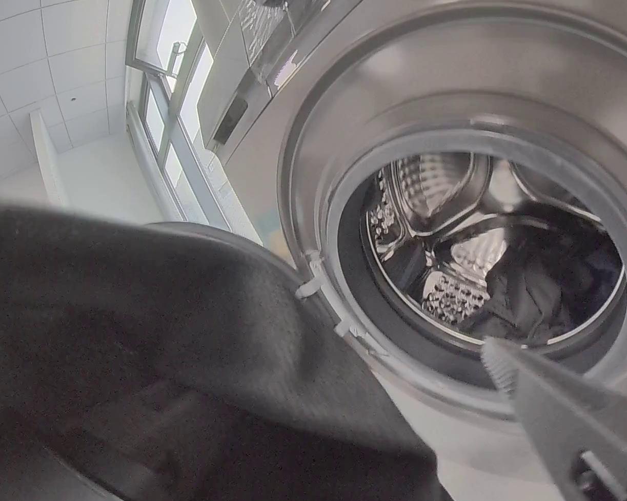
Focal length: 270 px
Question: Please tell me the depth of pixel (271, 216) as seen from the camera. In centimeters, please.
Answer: ~37.5 centimeters.

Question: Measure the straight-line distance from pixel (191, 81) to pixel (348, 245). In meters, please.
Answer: ~2.401 meters.

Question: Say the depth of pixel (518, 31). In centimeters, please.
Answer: ~8.1 centimeters.

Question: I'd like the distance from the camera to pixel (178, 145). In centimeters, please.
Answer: ~246.6 centimeters.

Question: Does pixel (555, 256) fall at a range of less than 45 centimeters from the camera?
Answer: Yes.

